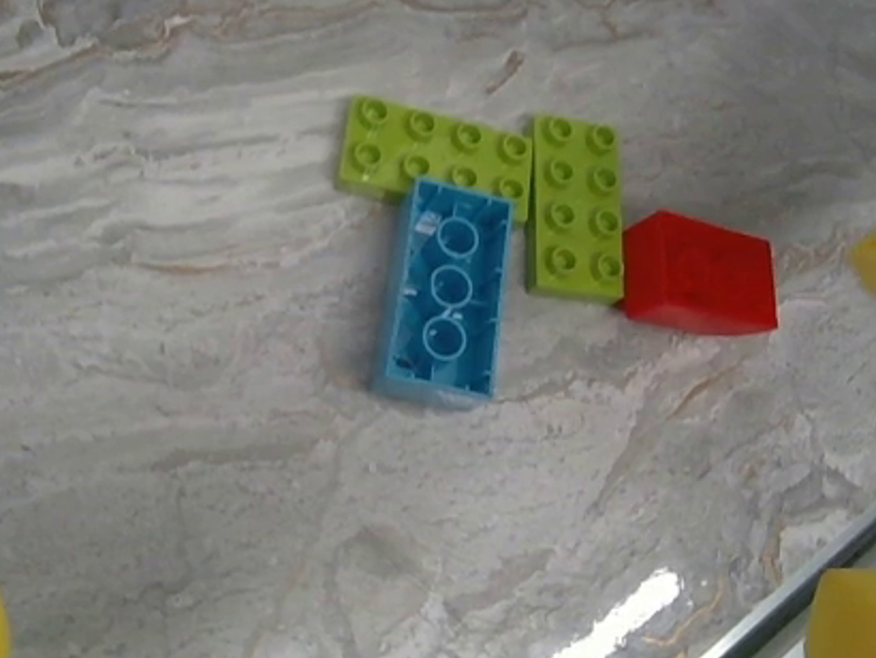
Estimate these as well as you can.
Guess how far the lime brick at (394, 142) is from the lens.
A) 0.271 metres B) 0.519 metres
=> A
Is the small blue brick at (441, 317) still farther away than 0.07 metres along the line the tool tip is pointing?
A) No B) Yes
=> B
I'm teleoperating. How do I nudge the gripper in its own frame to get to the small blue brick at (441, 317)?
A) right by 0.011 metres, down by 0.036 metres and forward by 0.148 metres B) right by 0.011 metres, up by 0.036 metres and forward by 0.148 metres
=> A
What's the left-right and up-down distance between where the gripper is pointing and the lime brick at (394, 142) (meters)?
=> left by 0.003 metres and up by 0.001 metres
